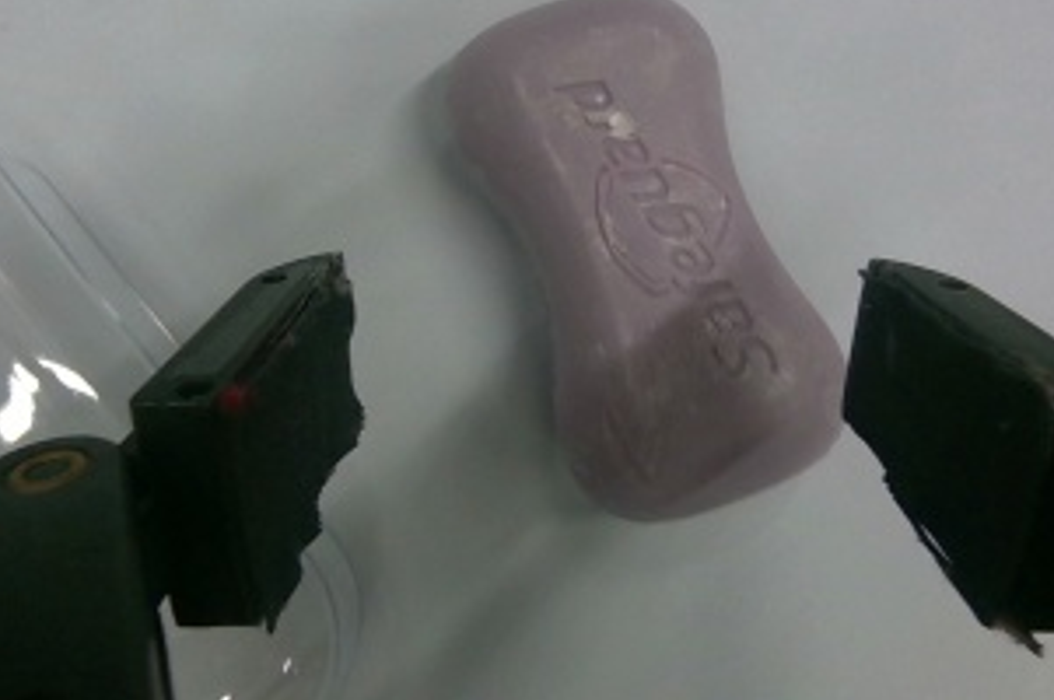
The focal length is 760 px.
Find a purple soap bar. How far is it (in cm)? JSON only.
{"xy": [695, 344], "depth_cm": 12.0}
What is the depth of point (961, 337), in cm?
7.9
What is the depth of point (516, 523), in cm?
14.4
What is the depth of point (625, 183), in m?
0.124
